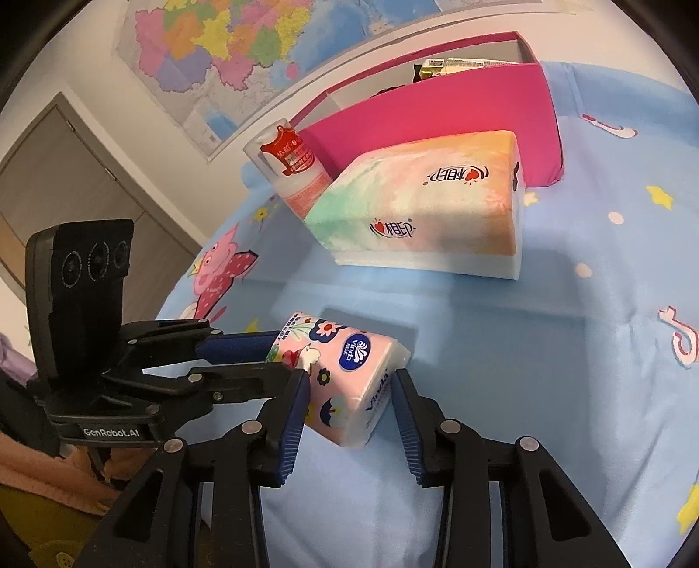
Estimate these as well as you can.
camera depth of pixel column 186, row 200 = 41.1in
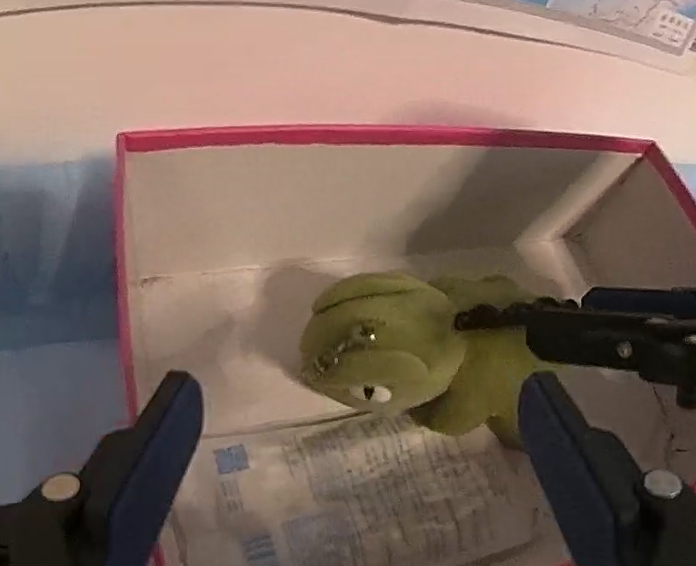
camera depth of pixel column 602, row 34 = 9.9in
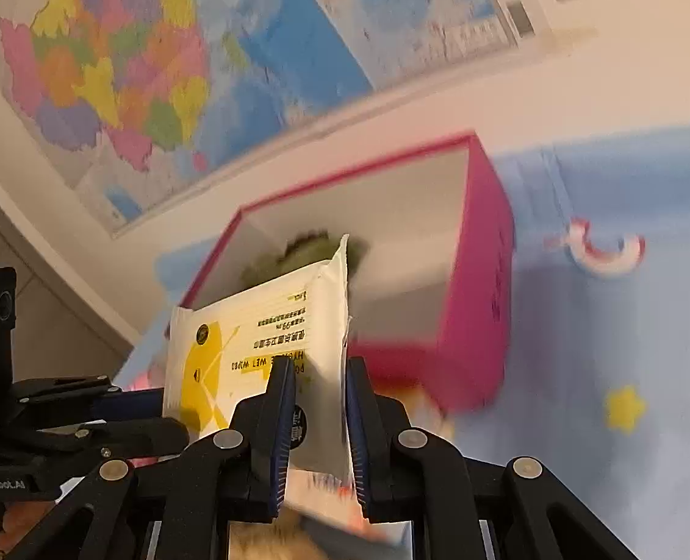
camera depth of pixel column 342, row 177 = 13.2in
